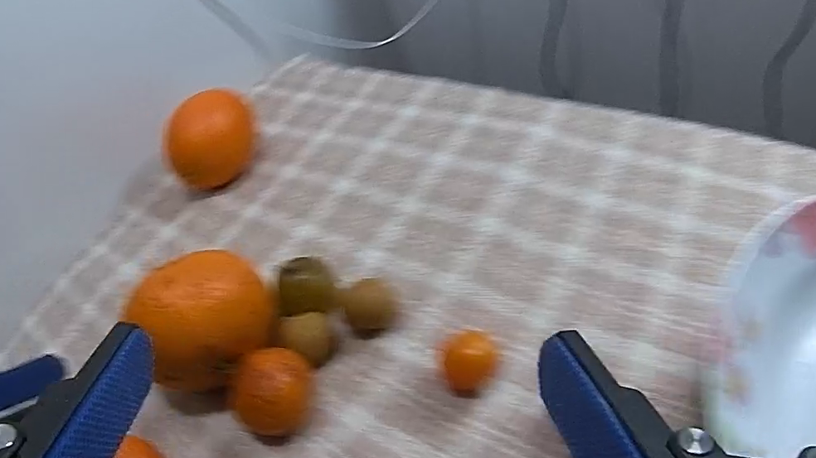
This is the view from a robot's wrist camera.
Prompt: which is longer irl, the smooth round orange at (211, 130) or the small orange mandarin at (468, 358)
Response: smooth round orange

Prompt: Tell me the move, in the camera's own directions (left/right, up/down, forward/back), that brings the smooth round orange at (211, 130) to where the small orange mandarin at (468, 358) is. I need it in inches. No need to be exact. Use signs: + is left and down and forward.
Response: -5, +4, -6

